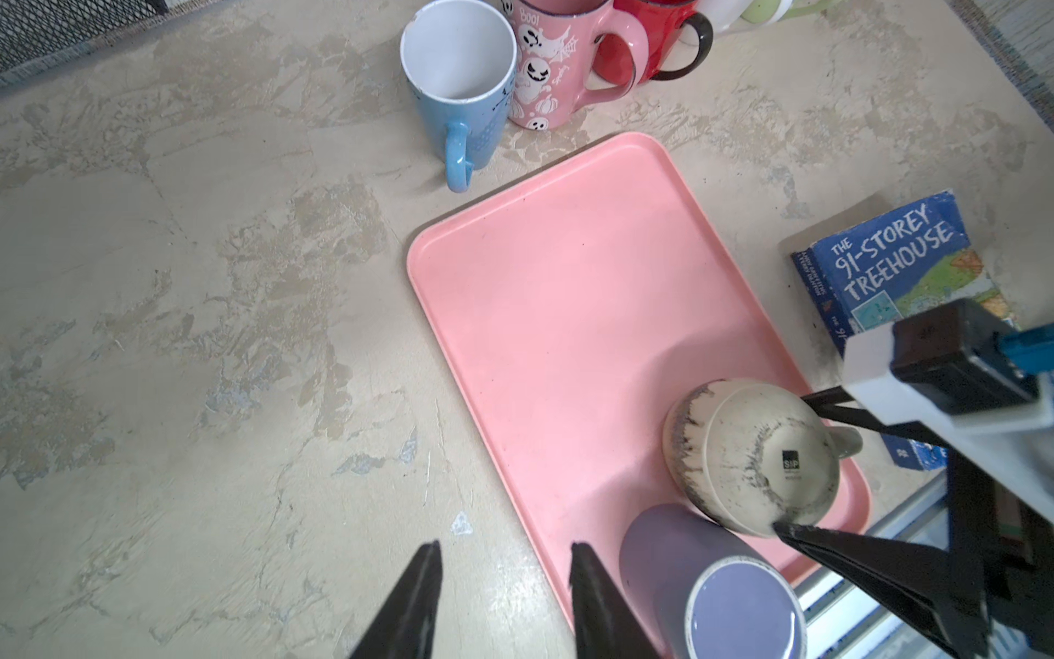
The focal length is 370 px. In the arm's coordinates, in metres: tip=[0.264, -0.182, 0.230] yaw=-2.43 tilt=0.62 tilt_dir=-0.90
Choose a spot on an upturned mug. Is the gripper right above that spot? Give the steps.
Upturned mug: pixel (753, 455)
Where the gripper would land: (494, 425)
Gap right in the image ≈ 0.165 m
Gap up in the image ≈ -0.009 m
Image right, in the arm's axes = (cos(yaw), sin(yaw)) = (cos(-2.43), sin(-2.43)) = (-0.757, -0.653)
Image up, in the arm's axes = (-sin(yaw), cos(yaw)) = (0.653, -0.757)
Move = gap right × image right + gap up × image up = 0.165 × (-0.757, -0.653) + (-0.009) × (0.653, -0.757) = (-0.131, -0.101) m
New position = tip + move = (0.264, -0.182) + (-0.131, -0.101) = (0.133, -0.283) m
Distance to move = √((-0.131)² + (-0.101)²) = 0.165 m
Lined up (within 0.02 m)? 0.165 ≥ 0.02, so no
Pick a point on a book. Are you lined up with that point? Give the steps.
Book: pixel (889, 256)
Where the gripper would land: (494, 425)
Gap right in the image ≈ 0.352 m
Gap up in the image ≈ 0.136 m
Image right, in the arm's axes = (cos(yaw), sin(yaw)) = (cos(-2.43), sin(-2.43)) = (-0.757, -0.653)
Image up, in the arm's axes = (-sin(yaw), cos(yaw)) = (0.653, -0.757)
Move = gap right × image right + gap up × image up = 0.352 × (-0.757, -0.653) + 0.136 × (0.653, -0.757) = (-0.178, -0.333) m
New position = tip + move = (0.264, -0.182) + (-0.178, -0.333) = (0.086, -0.515) m
Distance to move = √((-0.178)² + (-0.333)²) = 0.378 m
Lined up (within 0.02 m)? 0.378 ≥ 0.02, so no
